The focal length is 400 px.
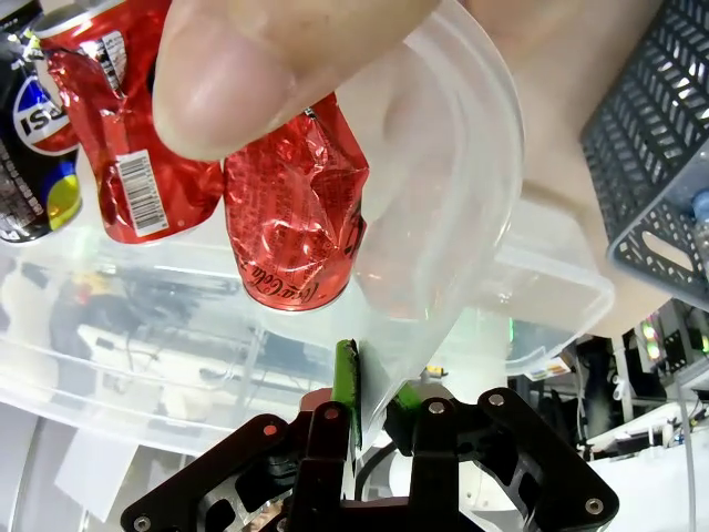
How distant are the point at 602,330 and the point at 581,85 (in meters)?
0.426

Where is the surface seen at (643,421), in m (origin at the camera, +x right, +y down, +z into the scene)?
(1.132, 0.580, 1.220)

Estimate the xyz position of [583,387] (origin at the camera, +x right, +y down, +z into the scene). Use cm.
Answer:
(129.7, 64.4, 197.7)

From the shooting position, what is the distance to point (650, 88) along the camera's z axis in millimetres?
202

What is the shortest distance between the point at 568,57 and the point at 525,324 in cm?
37.5

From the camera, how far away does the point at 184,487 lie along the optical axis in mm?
81

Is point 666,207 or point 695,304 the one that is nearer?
point 695,304

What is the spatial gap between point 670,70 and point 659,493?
1.531 meters

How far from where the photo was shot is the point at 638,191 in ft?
0.674

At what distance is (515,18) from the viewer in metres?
0.227

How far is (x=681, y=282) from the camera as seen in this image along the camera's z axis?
255 millimetres

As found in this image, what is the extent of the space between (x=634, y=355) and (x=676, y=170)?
191.2 cm

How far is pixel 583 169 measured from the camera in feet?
1.054

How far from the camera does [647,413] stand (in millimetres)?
1194

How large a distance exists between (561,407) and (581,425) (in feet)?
0.951

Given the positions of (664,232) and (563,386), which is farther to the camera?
(563,386)

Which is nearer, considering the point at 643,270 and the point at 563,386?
the point at 643,270

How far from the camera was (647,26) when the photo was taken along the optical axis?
19.9cm

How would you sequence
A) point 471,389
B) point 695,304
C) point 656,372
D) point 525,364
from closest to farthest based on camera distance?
point 695,304, point 525,364, point 471,389, point 656,372

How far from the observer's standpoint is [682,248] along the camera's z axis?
0.285 meters

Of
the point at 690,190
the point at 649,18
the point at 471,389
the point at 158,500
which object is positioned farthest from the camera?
the point at 471,389

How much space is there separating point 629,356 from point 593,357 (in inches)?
21.48

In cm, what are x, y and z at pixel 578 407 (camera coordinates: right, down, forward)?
(116.4, 69.3, 179.5)
